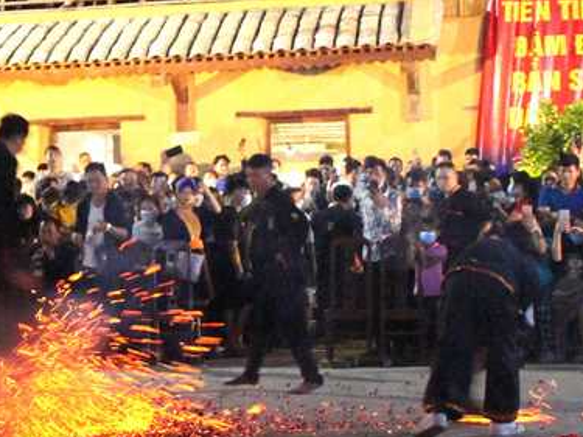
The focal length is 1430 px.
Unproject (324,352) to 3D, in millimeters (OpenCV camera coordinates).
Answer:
(320, 1336, 14405)

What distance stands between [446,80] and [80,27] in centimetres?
522

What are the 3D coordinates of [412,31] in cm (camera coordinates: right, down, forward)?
(159, -246, 1891)

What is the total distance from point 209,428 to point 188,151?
37.9ft

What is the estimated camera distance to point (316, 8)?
1993 cm

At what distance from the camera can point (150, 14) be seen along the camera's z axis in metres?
20.1

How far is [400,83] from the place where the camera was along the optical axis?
20.1 metres

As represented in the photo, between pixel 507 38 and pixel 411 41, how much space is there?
1.55 m

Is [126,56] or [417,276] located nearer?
[417,276]

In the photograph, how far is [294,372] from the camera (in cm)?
1266

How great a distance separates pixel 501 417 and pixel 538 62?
10.8 m

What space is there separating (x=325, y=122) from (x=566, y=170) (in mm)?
6713

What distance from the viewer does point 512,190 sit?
47.9 ft

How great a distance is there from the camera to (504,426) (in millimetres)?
9011

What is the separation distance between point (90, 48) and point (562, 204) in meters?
7.63

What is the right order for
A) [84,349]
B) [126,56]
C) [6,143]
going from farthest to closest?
1. [126,56]
2. [84,349]
3. [6,143]

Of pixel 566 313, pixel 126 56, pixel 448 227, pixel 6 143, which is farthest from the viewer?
pixel 126 56

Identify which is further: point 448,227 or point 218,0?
point 218,0

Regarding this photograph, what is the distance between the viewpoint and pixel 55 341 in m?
9.25

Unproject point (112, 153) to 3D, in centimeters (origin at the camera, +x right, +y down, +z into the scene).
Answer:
(-266, -97, 2111)

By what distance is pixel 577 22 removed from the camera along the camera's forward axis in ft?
63.1

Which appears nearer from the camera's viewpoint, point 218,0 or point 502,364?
point 502,364

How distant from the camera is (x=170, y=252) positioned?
45.1 feet
